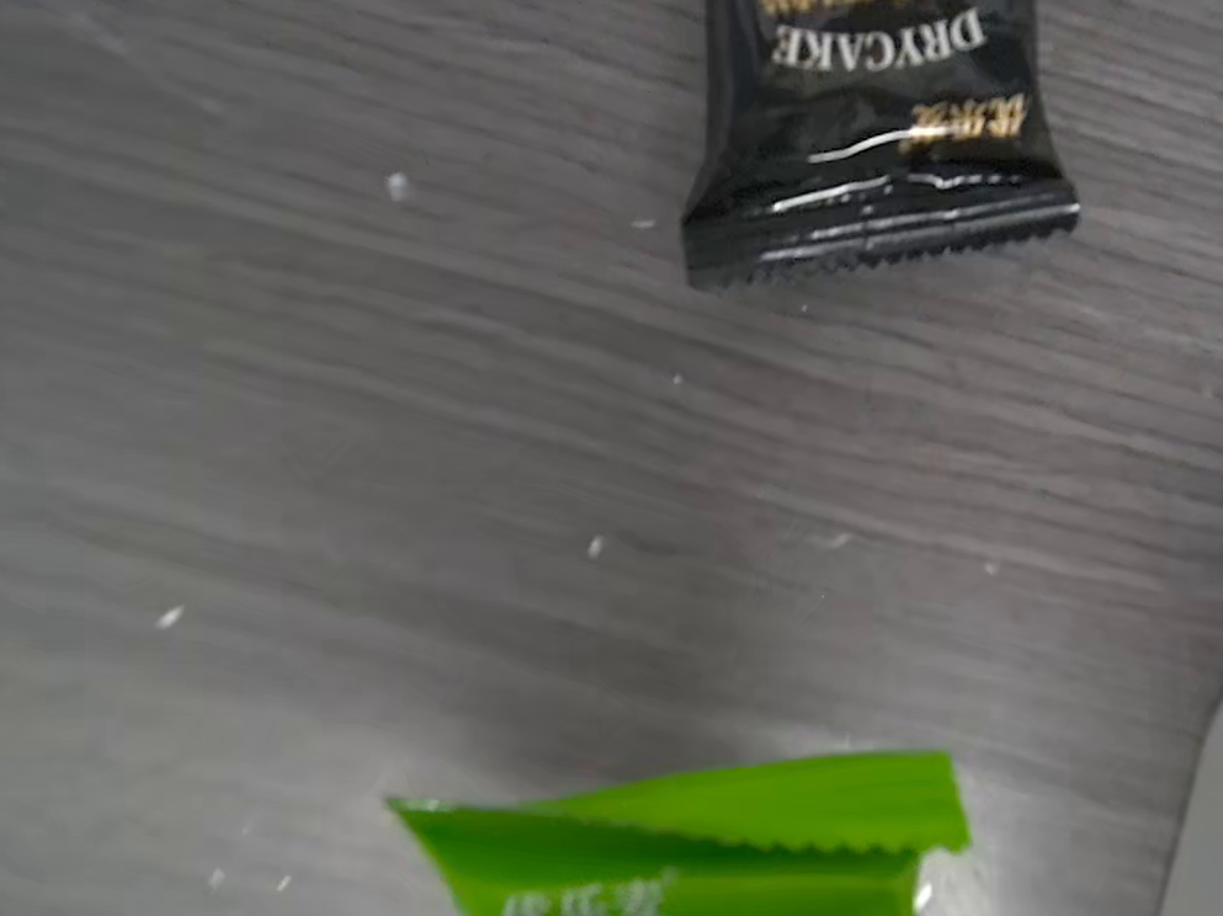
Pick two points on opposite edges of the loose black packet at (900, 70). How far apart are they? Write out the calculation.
Physical span: about 4.4 cm
Opposite edges: (706, 70), (1038, 70)
Span in the image = 1038 - 706 = 332 px
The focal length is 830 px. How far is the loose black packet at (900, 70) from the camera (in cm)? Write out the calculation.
Depth = focal length * physical span / span in the image = 830 * 4.4 / 332 = 11.0 cm
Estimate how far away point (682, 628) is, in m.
0.134
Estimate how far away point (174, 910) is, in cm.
13.8
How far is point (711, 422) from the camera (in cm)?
12.9
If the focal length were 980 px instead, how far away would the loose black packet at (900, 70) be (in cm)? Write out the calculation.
Depth = focal length * physical span / span in the image = 980 * 4.4 / 332 = 13.0 cm
